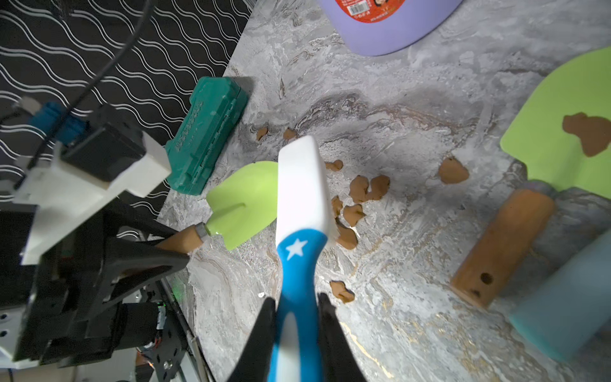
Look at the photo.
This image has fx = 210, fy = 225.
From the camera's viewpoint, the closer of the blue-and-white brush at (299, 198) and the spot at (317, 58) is the blue-and-white brush at (299, 198).
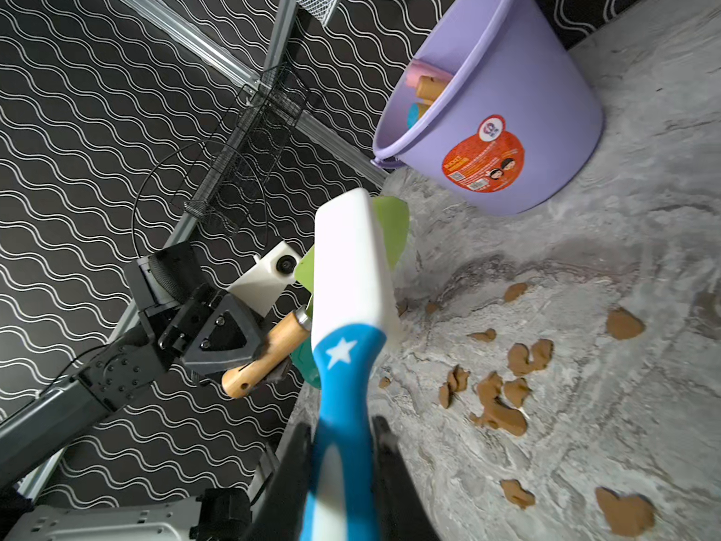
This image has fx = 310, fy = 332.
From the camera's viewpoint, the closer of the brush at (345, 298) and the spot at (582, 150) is the brush at (345, 298).
